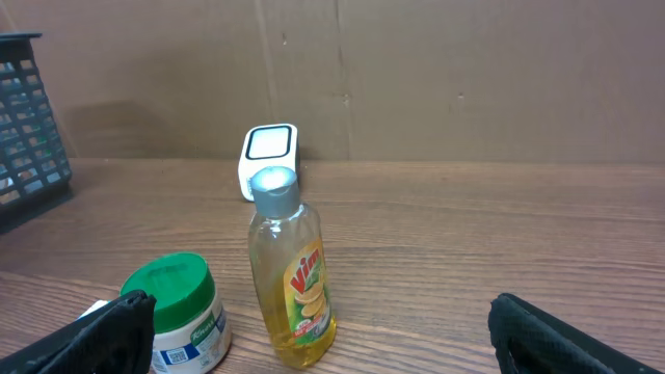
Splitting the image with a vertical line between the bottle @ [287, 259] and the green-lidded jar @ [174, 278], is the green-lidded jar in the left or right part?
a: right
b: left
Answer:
b
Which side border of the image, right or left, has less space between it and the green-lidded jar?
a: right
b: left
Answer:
b
